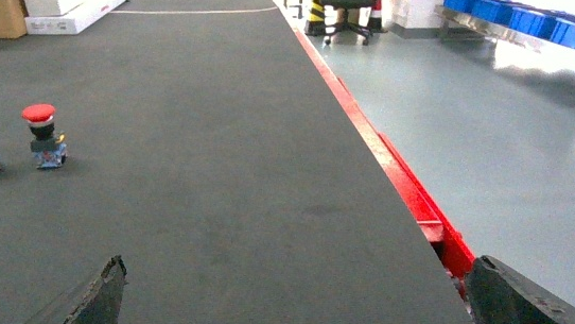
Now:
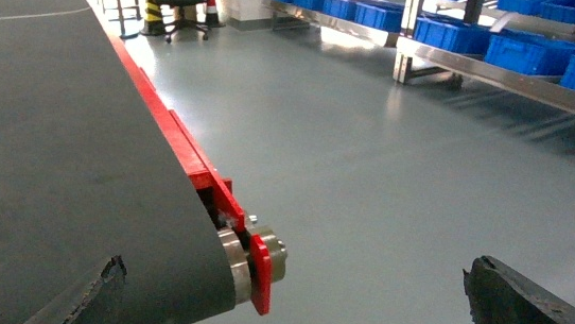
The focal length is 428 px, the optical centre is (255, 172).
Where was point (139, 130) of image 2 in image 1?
[348, 153]
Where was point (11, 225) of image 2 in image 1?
[230, 246]
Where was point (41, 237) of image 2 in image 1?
[263, 269]
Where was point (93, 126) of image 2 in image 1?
[299, 141]
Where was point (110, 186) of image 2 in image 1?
[328, 219]
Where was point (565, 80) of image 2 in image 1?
out of view
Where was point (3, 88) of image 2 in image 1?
[206, 85]
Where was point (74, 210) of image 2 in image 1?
[293, 242]
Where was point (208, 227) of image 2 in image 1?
[455, 300]
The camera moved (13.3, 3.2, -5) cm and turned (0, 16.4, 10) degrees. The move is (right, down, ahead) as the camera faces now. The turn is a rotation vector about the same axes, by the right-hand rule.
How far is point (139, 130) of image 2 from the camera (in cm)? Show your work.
In image 1: (348, 153)
Lens distortion: small
Without the rotation = (348, 153) rotated by (0, -16.4, -10) degrees = (220, 148)
Parallax in x = 220 - 139 = 81 px
Pixels from centre = 220 - 255 = -35 px
Depth = (focal length * move right - pixels from centre * move ahead) / parallax = (428 * 13.3 - (-35) * (-5)) / 81 = (5692.4 - 175) / 81 = 5517.4 / 81 = 68.1 cm
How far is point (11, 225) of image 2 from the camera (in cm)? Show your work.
In image 1: (230, 246)
Lens distortion: small
Without the rotation = (230, 246) rotated by (0, -16.4, -10) degrees = (117, 265)
Parallax in x = 117 - 11 = 106 px
Pixels from centre = 117 - 255 = -138 px
Depth = (focal length * move right - pixels from centre * move ahead) / parallax = (428 * 13.3 - (-138) * (-5)) / 106 = (5692.4 - 690) / 106 = 5002.4 / 106 = 47.2 cm
